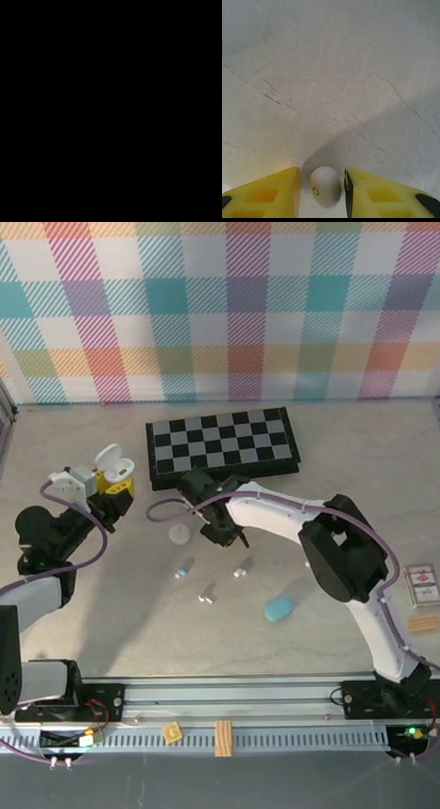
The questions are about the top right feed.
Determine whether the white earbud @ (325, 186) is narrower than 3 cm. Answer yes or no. yes
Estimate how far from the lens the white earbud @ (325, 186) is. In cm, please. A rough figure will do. approx. 9 cm
